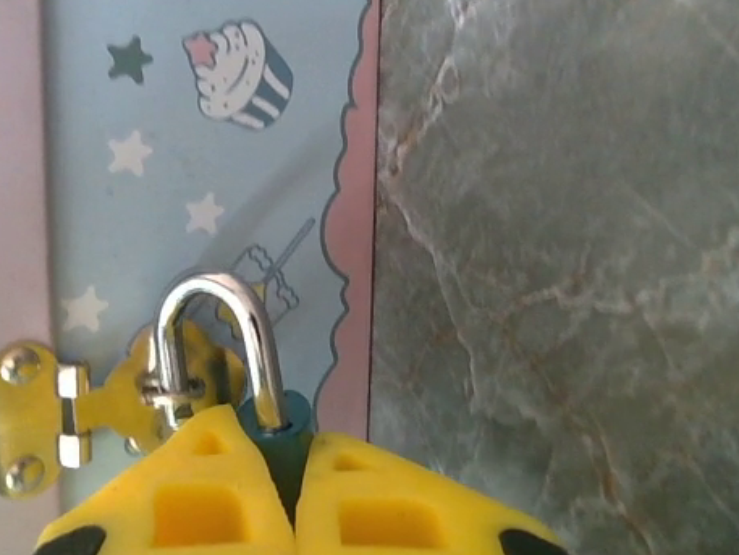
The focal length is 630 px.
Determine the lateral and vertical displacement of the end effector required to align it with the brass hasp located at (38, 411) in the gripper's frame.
The gripper is lined up with the brass hasp located at (38, 411) once it moves 38 mm to the left and 9 mm up.
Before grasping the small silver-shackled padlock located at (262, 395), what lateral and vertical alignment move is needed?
To line the gripper up with the small silver-shackled padlock located at (262, 395), it should move 6 mm to the left and 13 mm up.
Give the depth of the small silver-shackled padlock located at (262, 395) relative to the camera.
The range from the camera to the small silver-shackled padlock located at (262, 395) is 86 mm.
